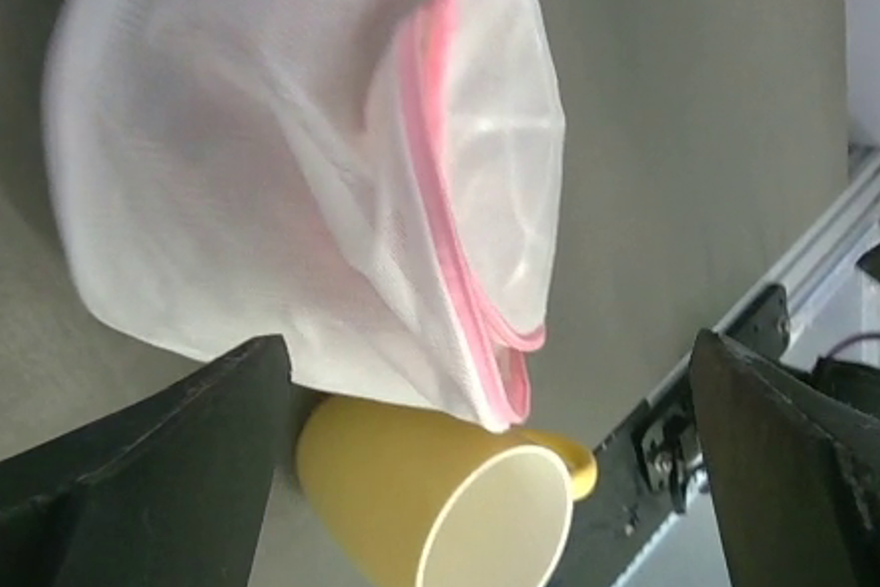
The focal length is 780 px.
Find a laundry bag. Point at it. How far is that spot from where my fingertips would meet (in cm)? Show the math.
Where the fingertips would meet: pixel (486, 355), depth: about 14.9 cm
Laundry bag: pixel (304, 114), depth: about 20.3 cm
Ahead = object depth - fingertip depth = 20.3 - 14.9 = 5.4 cm
Right of the fingertips: about -4.7 cm
Down from the fingertips: about -5.6 cm
Total distance = sqrt(ahead^2 + right^2 + down^2) = sqrt(5.4^2 + (-4.7)^2 + (-5.6)^2) = 9.1 cm
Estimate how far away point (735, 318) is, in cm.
60.4
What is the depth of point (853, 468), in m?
0.084
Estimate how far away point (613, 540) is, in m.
0.543
